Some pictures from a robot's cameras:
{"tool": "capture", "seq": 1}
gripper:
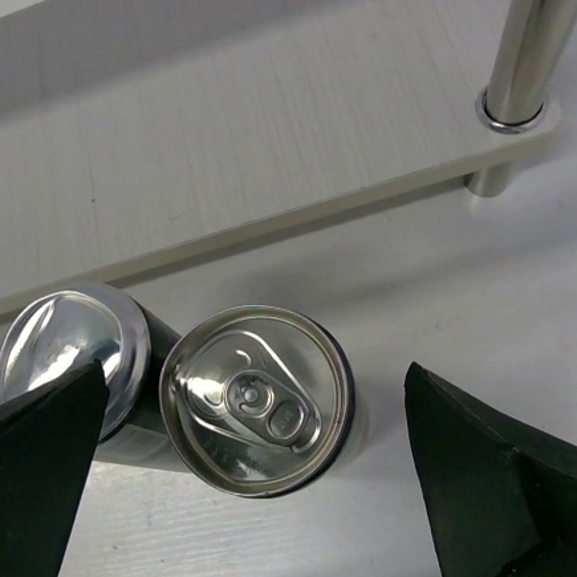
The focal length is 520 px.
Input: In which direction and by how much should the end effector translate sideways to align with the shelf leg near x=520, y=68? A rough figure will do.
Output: 105 mm right
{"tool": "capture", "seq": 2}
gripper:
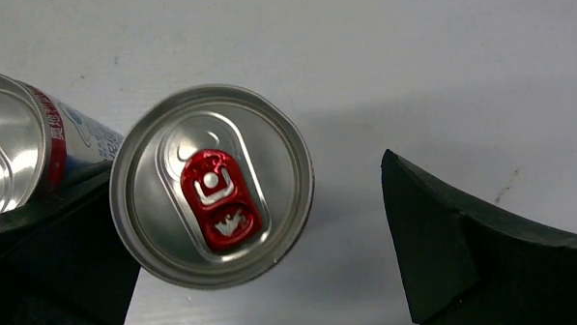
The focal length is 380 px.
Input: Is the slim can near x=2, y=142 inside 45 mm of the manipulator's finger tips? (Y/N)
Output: N
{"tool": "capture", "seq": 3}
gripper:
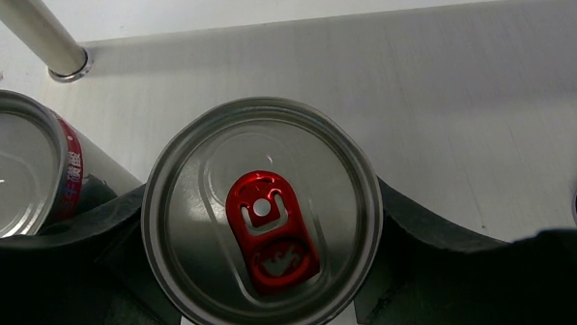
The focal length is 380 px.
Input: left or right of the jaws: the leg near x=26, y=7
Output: Left
